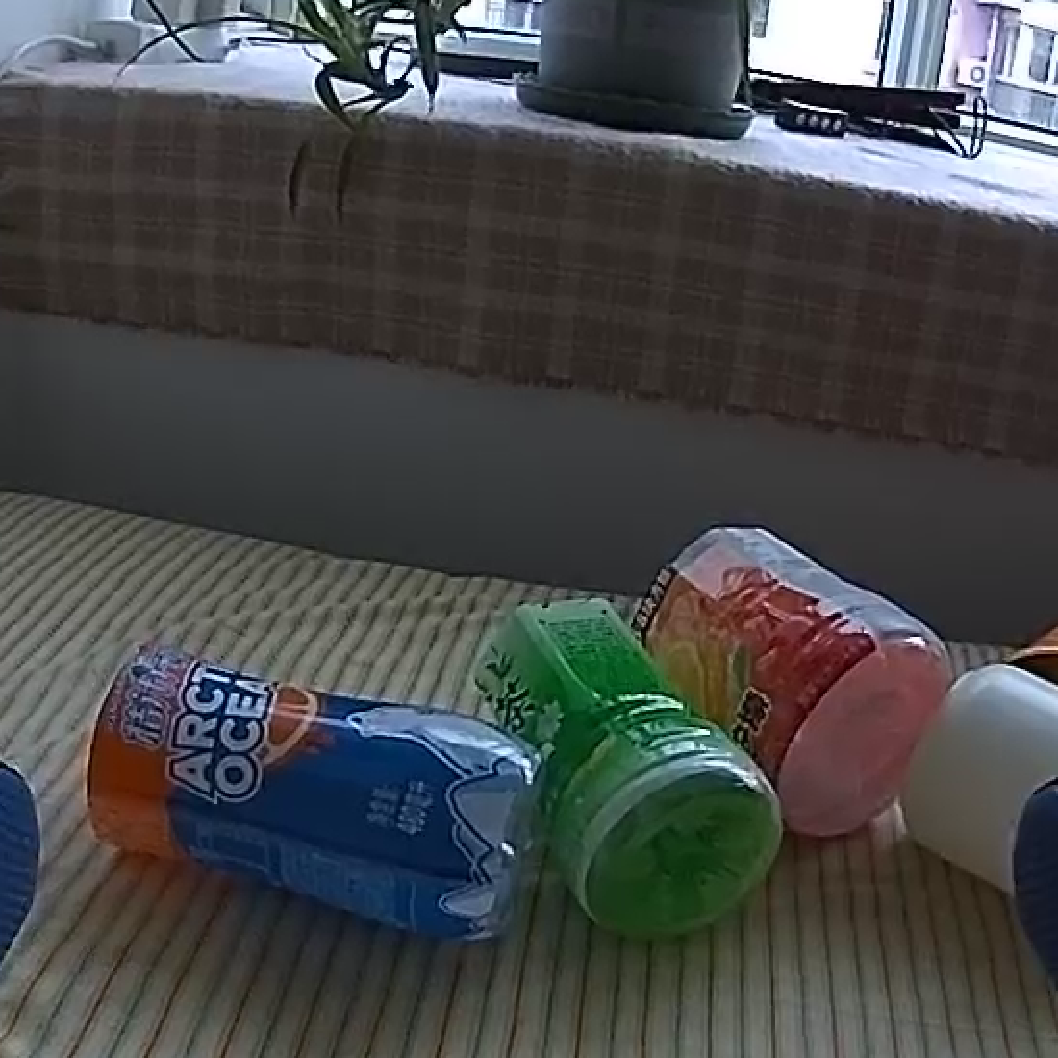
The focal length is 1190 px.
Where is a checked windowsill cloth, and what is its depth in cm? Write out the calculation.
Pixel: (895, 297)
Edges: (700, 408), (740, 144)
Size in the image = √((740 - 700)² + (408 - 144)²) = 267 px
True size ≈ 13.8 cm
Depth = focal length · true size / size in the image = 1190 · 13.8 / 267 = 61.5 cm
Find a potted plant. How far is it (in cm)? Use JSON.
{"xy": [639, 10], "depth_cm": 65.0}
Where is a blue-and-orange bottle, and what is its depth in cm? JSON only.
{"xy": [306, 806], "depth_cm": 30.5}
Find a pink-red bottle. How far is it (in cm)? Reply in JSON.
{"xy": [791, 676], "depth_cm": 36.4}
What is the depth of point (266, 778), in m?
0.309
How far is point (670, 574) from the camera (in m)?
0.427
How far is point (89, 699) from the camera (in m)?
0.408
